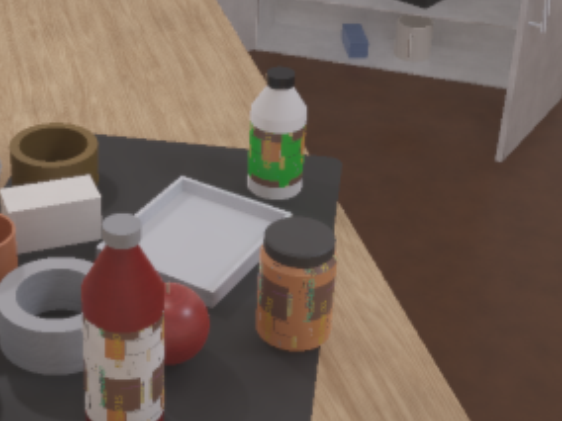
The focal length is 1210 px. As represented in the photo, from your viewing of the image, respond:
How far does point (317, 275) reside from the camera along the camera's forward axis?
106.8 cm

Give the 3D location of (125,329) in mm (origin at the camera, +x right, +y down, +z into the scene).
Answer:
(-120, 92, 935)

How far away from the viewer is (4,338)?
1071mm

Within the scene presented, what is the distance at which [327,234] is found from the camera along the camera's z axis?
108.5 cm

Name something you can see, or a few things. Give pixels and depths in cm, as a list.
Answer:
- tray (204, 236): 125.7 cm

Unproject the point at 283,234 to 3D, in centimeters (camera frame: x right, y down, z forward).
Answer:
(0.2, 2.1, 108.1)

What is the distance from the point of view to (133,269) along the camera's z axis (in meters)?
0.926

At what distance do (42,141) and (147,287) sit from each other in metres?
0.464

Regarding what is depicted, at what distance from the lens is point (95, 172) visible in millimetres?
1319

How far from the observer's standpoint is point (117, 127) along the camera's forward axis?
144.5cm

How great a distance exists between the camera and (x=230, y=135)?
1444 mm

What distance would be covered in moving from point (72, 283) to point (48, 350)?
0.093 metres

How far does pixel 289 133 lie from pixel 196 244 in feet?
0.513

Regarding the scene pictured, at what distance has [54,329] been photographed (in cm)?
104.4
